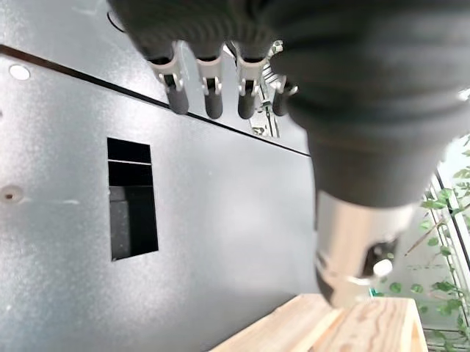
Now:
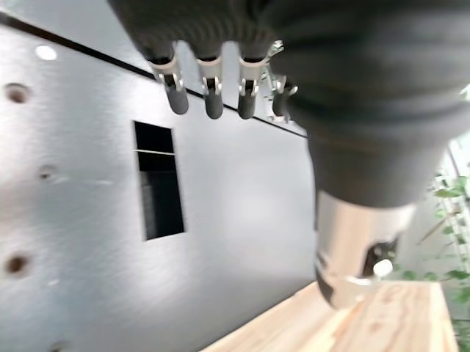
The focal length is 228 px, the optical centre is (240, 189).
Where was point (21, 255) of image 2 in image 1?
out of view
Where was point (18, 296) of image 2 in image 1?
out of view
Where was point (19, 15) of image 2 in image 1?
out of view
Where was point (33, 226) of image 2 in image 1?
out of view
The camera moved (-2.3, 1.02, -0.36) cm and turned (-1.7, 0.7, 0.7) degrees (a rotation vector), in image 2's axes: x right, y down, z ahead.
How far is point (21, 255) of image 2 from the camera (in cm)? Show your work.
Same point in image 1: out of view, so can't triangulate
Estimated depth ~ 12.3 cm
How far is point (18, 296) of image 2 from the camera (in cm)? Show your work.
Same point in image 1: out of view, so can't triangulate
Estimated depth ~ 11.8 cm
